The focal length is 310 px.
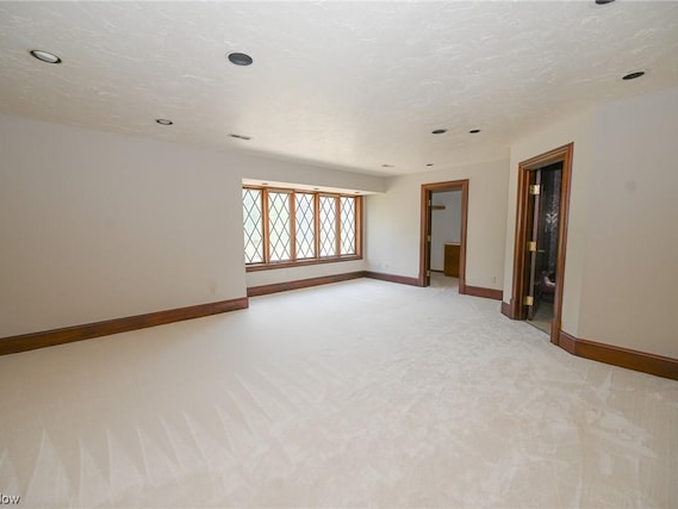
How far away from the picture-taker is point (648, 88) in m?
2.19

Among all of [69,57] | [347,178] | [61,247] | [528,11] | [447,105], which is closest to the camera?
[528,11]

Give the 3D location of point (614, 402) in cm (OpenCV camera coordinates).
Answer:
(181, 97, 202)

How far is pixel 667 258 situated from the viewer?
7.48 feet

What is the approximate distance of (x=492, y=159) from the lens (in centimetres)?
457

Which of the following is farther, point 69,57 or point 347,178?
point 347,178

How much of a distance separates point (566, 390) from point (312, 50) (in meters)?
2.74

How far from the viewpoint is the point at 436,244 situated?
744cm

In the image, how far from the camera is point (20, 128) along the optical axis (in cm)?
273

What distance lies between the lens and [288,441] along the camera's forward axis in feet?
5.47

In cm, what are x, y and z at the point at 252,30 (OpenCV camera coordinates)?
(-42, -108, 148)

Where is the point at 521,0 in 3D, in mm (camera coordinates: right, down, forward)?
(771, -1073, 1292)

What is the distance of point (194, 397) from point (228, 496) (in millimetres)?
900

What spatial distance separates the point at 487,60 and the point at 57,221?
3.86m

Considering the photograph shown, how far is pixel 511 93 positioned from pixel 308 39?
61.5 inches

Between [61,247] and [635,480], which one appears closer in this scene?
[635,480]

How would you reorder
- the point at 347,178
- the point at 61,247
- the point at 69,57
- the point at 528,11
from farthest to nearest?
the point at 347,178 > the point at 61,247 > the point at 69,57 > the point at 528,11

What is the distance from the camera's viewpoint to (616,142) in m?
2.43

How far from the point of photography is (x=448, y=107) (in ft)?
8.09

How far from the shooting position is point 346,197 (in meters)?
6.34

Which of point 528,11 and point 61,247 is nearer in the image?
point 528,11

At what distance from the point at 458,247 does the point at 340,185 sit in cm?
313

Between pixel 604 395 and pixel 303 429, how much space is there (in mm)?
2055
